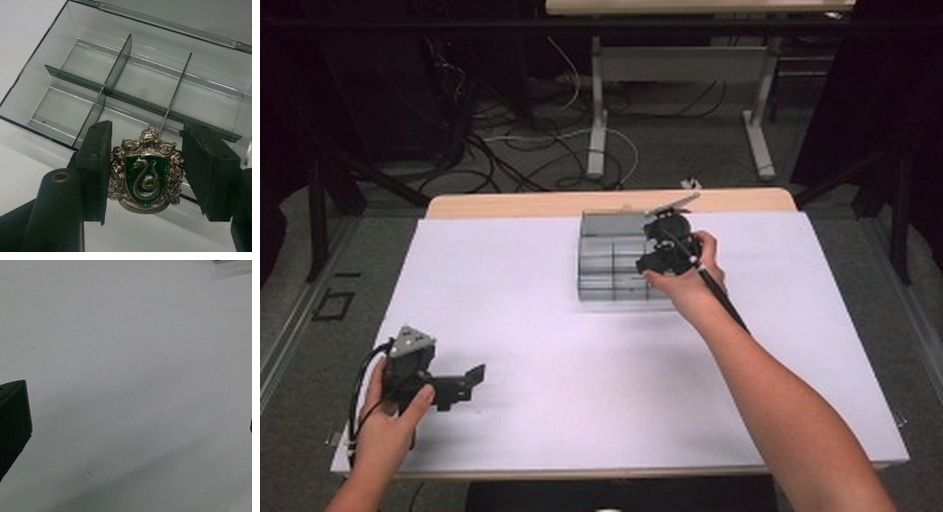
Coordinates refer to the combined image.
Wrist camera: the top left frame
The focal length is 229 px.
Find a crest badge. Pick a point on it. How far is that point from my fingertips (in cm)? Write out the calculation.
Where the fingertips would meet: pixel (144, 138), depth ≈ 11.2 cm
Crest badge: pixel (145, 170), depth ≈ 8.5 cm
Forward = object depth - fingertip depth = 8.5 - 11.2 = -2.7 cm
Right of the fingertips ≈ -0.2 cm
Down from the fingertips ≈ 1.0 cm
Distance = √(forward² + right² + down²) = √((-2.7)² + (-0.2)² + 1.0²) = 2.9 cm
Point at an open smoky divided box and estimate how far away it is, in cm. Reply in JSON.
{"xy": [62, 79], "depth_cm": 22.0}
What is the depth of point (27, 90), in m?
0.198
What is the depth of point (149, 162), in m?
0.085
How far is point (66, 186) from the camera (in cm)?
6.4
